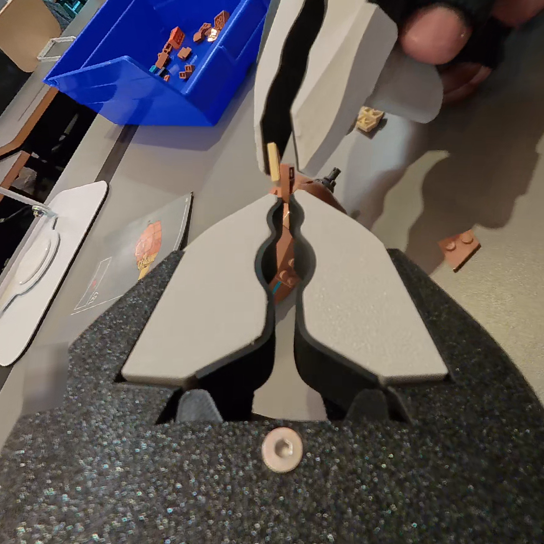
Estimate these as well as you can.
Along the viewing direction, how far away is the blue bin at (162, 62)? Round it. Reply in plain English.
The distance between the lens and the blue bin at (162, 62) is 19 in.

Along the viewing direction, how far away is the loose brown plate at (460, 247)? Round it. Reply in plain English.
The distance between the lens and the loose brown plate at (460, 247) is 6 in.

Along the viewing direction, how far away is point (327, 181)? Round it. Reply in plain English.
The distance between the lens and point (327, 181) is 8 in.

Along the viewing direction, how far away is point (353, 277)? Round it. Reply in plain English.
The distance between the lens and point (353, 277) is 3 in.

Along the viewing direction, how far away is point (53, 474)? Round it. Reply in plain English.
The distance between the lens and point (53, 474) is 2 in.

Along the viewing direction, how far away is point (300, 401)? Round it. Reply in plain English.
The distance between the lens and point (300, 401) is 7 in.

